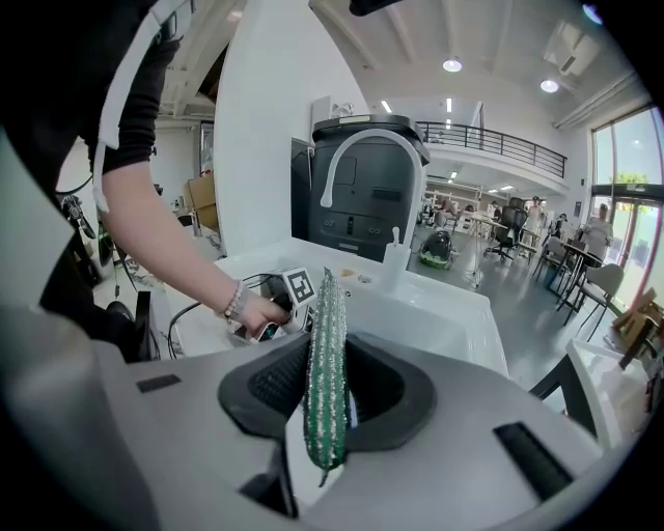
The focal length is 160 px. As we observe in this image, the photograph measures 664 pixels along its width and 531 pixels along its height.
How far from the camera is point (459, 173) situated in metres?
4.07

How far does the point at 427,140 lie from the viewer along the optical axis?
4.02m

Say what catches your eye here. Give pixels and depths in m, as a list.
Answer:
- green scrubber (324,364): 0.077 m

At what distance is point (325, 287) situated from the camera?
0.407 feet

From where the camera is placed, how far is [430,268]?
5.694 feet

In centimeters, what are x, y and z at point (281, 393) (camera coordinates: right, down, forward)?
(-2.7, 7.2, 6.5)

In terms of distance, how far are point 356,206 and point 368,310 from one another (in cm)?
48.2

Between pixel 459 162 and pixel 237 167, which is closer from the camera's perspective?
pixel 237 167

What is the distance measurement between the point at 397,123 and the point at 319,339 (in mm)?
727

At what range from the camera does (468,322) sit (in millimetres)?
267

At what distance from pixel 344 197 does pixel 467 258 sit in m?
2.62

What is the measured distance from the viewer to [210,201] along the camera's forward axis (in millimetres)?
1143

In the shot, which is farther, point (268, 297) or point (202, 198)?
point (202, 198)

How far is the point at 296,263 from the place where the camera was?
1.644ft

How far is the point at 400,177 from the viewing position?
573 millimetres

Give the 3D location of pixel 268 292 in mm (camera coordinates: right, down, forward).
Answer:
(-124, 65, 285)

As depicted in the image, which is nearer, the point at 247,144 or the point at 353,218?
the point at 247,144

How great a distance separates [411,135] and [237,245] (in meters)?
0.86
